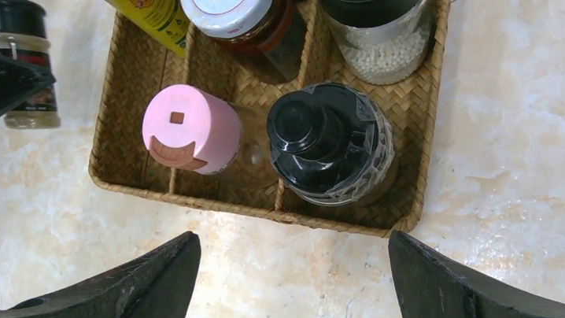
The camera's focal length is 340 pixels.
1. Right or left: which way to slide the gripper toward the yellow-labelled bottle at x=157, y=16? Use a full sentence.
The side of the gripper that the yellow-labelled bottle at x=157, y=16 is on is the left.
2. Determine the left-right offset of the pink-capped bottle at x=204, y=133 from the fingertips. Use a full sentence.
Taken left-right from the claw, the pink-capped bottle at x=204, y=133 is located 4.9 centimetres left.
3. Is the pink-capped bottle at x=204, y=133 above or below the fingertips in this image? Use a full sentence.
The pink-capped bottle at x=204, y=133 appears above the fingertips in the image.
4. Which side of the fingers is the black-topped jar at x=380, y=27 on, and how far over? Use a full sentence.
The left/right displacement of the black-topped jar at x=380, y=27 relative to the tool tip is 4.6 centimetres right.
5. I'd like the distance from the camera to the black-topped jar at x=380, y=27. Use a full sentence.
The distance from the camera to the black-topped jar at x=380, y=27 is 18.3 centimetres.
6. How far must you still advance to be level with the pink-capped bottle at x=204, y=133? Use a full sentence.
The gripper's remaining advance to be level with the pink-capped bottle at x=204, y=133 is 6.1 centimetres.
